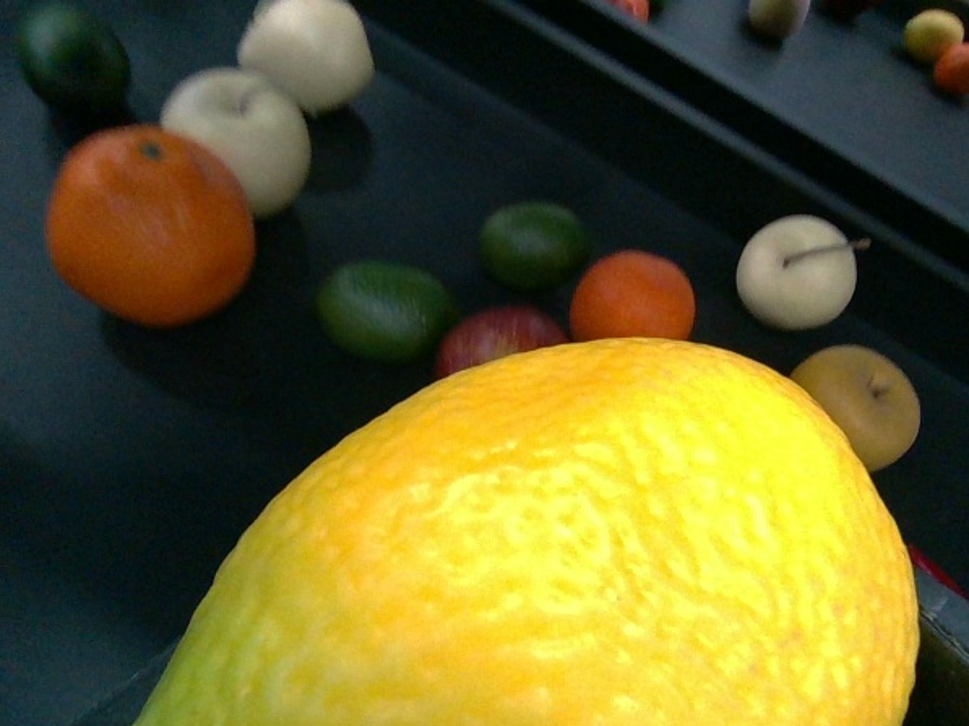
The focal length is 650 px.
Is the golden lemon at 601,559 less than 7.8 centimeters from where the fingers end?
Yes.
